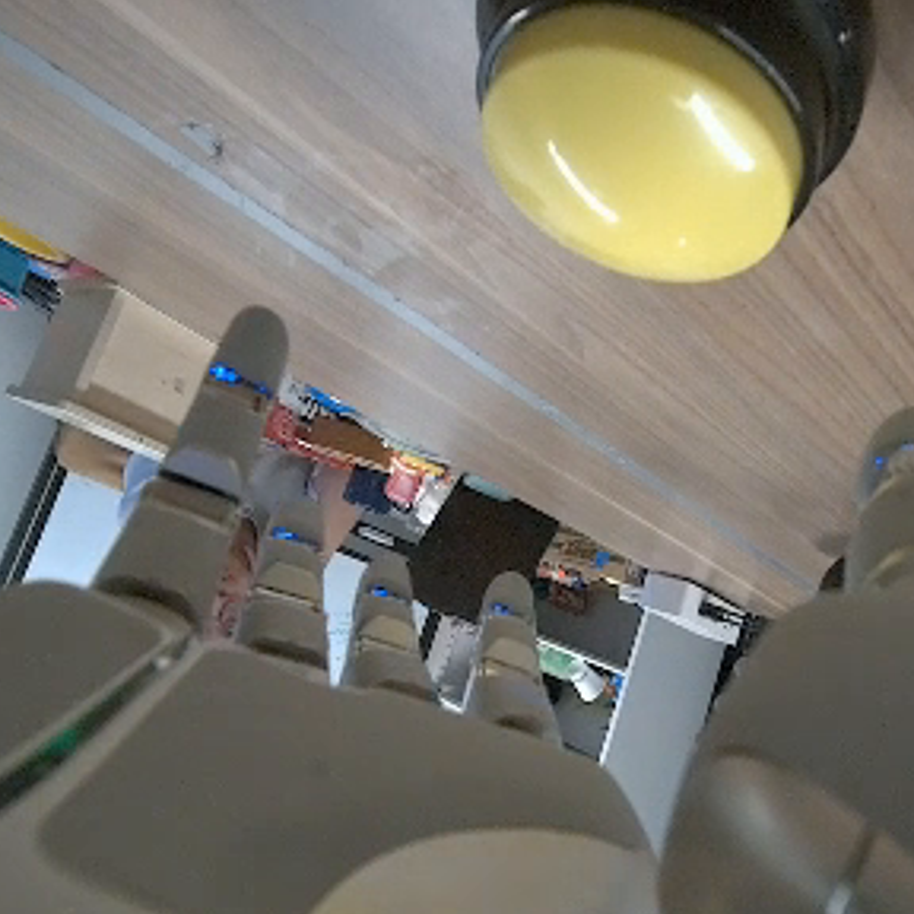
<question>How far should the jaws open to grab the yellow button at x=639, y=134?</question>
<answer>Something like 6.5 centimetres.</answer>
